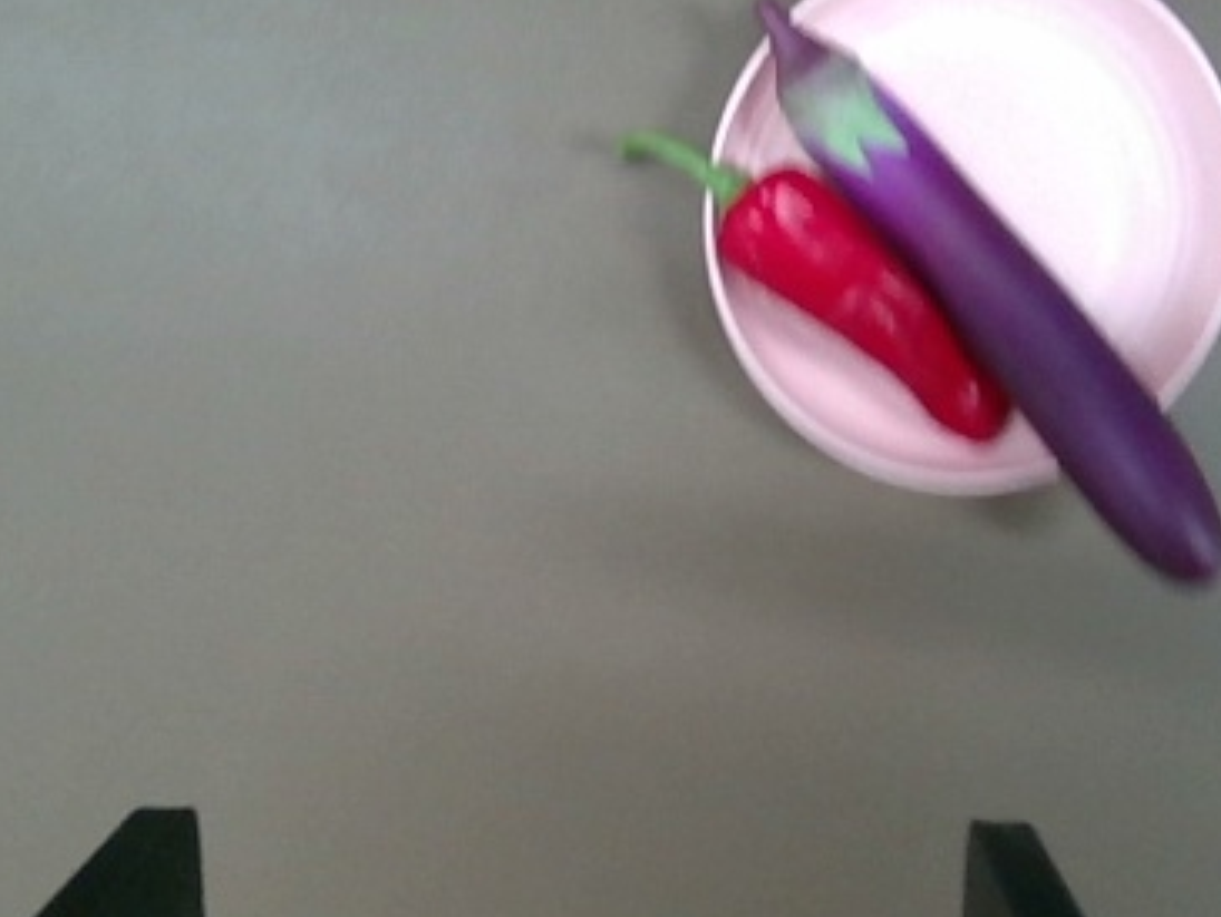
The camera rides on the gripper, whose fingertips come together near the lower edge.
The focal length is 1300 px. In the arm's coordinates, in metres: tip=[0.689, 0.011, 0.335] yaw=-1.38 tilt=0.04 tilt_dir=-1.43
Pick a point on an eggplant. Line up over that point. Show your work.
Eggplant: pixel (1025, 326)
Going straight down, the gripper lands at: (603, 487)
Offset right in the picture: about 0.145 m
Offset up in the picture: about 0.062 m
Picture right, in the arm's axes = (cos(yaw), sin(yaw)) = (cos(-1.38), sin(-1.38)) = (0.190, -0.982)
Picture up, in the arm's axes = (-sin(yaw), cos(yaw)) = (0.982, 0.190)
Move = offset right * picture right + offset up * picture up = 0.145 * (0.190, -0.982) + 0.062 * (0.982, 0.190) = (0.088, -0.131) m
Goal = tip + move = (0.689, 0.011) + (0.088, -0.131) = (0.777, -0.120) m
Distance to move = sqrt(0.088^2 + (-0.131)^2) = 0.158 m
Lined up already (within 0.02 m)? 0.158 >= 0.02, so no
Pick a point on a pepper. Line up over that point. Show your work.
Pepper: pixel (784, 232)
Going straight down, the gripper lands at: (603, 487)
Offset right in the picture: about 0.064 m
Offset up in the picture: about 0.095 m
Picture right, in the arm's axes = (cos(yaw), sin(yaw)) = (cos(-1.38), sin(-1.38)) = (0.190, -0.982)
Picture up, in the arm's axes = (-sin(yaw), cos(yaw)) = (0.982, 0.190)
Move = offset right * picture right + offset up * picture up = 0.064 * (0.190, -0.982) + 0.095 * (0.982, 0.190) = (0.105, -0.045) m
Goal = tip + move = (0.689, 0.011) + (0.105, -0.045) = (0.794, -0.034) m
Distance to move = sqrt(0.105^2 + (-0.045)^2) = 0.114 m
Lined up already (within 0.02 m)? 0.114 >= 0.02, so no
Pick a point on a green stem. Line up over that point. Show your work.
Green stem: pixel (727, 182)
Going straight down, the gripper lands at: (603, 487)
Offset right in the picture: about 0.045 m
Offset up in the picture: about 0.113 m
Picture right, in the arm's axes = (cos(yaw), sin(yaw)) = (cos(-1.38), sin(-1.38)) = (0.190, -0.982)
Picture up, in the arm's axes = (-sin(yaw), cos(yaw)) = (0.982, 0.190)
Move = offset right * picture right + offset up * picture up = 0.045 * (0.190, -0.982) + 0.113 * (0.982, 0.190) = (0.120, -0.023) m
Goal = tip + move = (0.689, 0.011) + (0.120, -0.023) = (0.809, -0.012) m
Distance to move = sqrt(0.120^2 + (-0.023)^2) = 0.122 m
Lined up already (within 0.02 m)? 0.122 >= 0.02, so no
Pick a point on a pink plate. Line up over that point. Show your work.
Pink plate: pixel (1052, 75)
Going straight down, the gripper lands at: (603, 487)
Offset right in the picture: about 0.171 m
Offset up in the picture: about 0.154 m
Picture right, in the arm's axes = (cos(yaw), sin(yaw)) = (cos(-1.38), sin(-1.38)) = (0.190, -0.982)
Picture up, in the arm's axes = (-sin(yaw), cos(yaw)) = (0.982, 0.190)
Move = offset right * picture right + offset up * picture up = 0.171 * (0.190, -0.982) + 0.154 * (0.982, 0.190) = (0.184, -0.139) m
Goal = tip + move = (0.689, 0.011) + (0.184, -0.139) = (0.873, -0.128) m
Distance to move = sqrt(0.184^2 + (-0.139)^2) = 0.231 m
Lined up already (within 0.02 m)? 0.231 >= 0.02, so no
